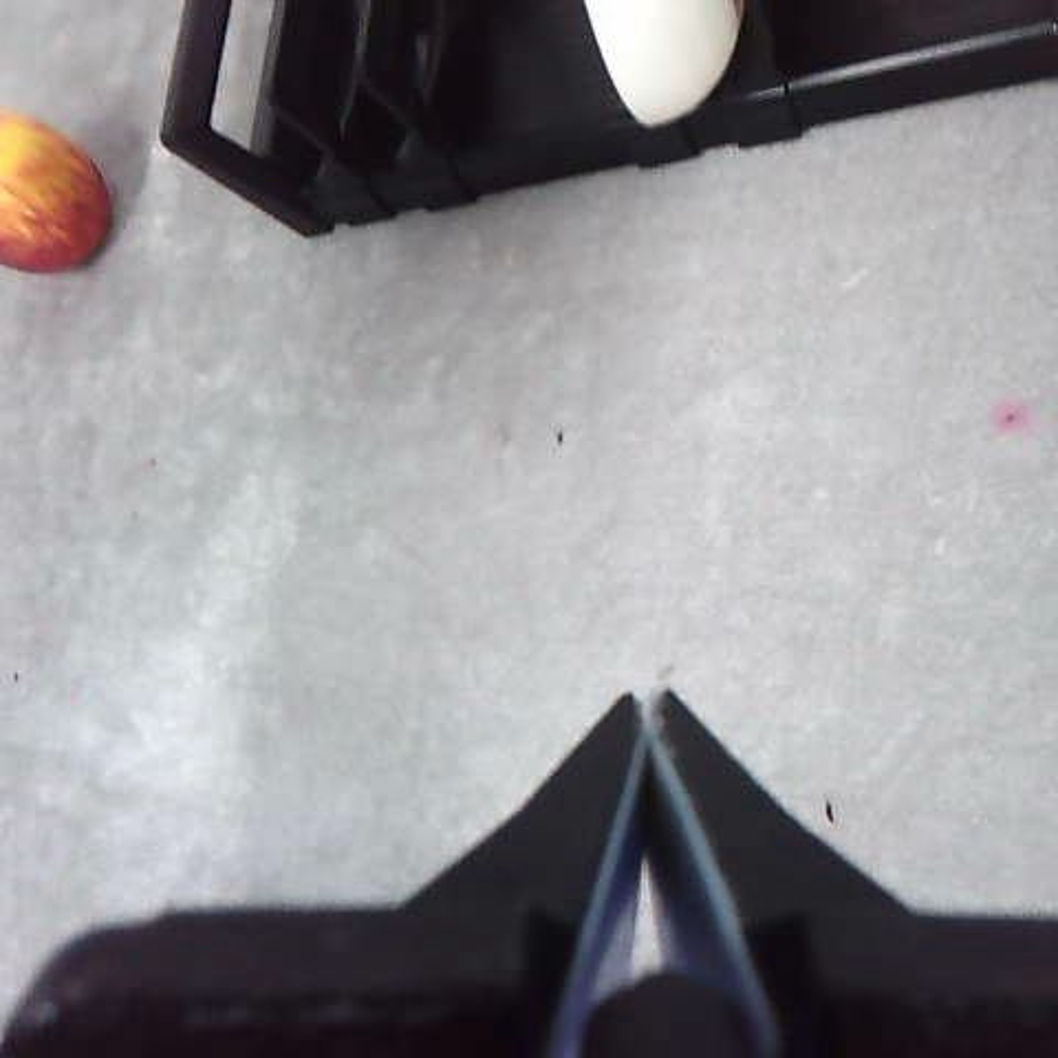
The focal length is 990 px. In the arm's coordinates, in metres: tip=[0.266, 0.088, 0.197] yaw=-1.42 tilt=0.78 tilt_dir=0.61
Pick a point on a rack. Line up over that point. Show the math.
Rack: at (479, 109)
Where the gripper would land: (903, 791)
Gap right in the picture ≈ -0.152 m
Gap up in the picture ≈ 0.278 m
Picture right, in the arm's axes = (cos(yaw), sin(yaw)) = (cos(-1.42), sin(-1.42)) = (0.150, -0.989)
Picture up, in the arm's axes = (-sin(yaw), cos(yaw)) = (0.989, 0.150)
Move = gap right × picture right + gap up × picture up = -0.152 × (0.150, -0.989) + 0.278 × (0.989, 0.150) = (0.252, 0.192) m
Goal = tip + move = (0.266, 0.088) + (0.252, 0.192) = (0.518, 0.280) m
Distance to move = √(0.252² + 0.192²) = 0.317 m
Lined up to begin with (within 0.02 m)? 0.317 ≥ 0.02, so no
